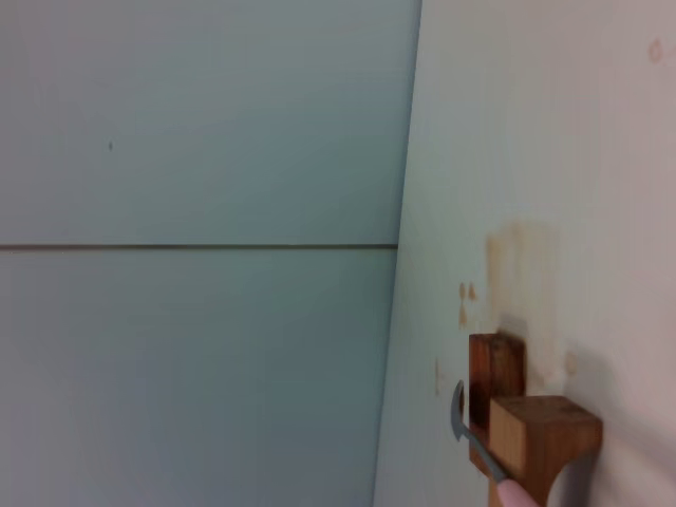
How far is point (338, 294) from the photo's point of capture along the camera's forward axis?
519mm

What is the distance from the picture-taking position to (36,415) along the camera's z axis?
512 mm

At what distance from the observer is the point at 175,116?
458 millimetres

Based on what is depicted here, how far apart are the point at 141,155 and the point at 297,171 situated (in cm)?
11.3

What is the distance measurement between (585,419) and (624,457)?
1.8 cm

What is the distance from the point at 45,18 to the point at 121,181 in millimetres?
116

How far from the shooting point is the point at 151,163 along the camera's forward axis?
0.465 metres

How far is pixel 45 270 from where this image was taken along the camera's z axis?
1.566 ft

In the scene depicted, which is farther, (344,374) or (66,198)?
(344,374)

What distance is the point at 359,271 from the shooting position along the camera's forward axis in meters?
0.515

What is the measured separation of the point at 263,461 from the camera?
0.560m

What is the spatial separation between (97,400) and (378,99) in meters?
0.324

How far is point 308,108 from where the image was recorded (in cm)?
47.0

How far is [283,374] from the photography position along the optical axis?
0.535 metres

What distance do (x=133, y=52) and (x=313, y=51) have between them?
0.124 metres

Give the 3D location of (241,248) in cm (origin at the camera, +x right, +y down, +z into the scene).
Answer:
(-8.0, -0.5, 49.3)

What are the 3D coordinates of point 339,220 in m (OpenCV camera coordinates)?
(-0.004, -0.027, 0.498)

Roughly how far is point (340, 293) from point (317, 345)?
50 millimetres

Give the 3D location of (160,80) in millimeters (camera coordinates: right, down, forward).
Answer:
(-129, -122, 450)

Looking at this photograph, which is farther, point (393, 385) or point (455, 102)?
point (393, 385)

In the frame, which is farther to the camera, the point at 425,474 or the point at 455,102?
the point at 425,474

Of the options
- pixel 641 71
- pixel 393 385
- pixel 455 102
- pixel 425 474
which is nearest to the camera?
pixel 641 71

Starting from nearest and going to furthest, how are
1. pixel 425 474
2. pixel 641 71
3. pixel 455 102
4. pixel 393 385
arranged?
1. pixel 641 71
2. pixel 455 102
3. pixel 425 474
4. pixel 393 385
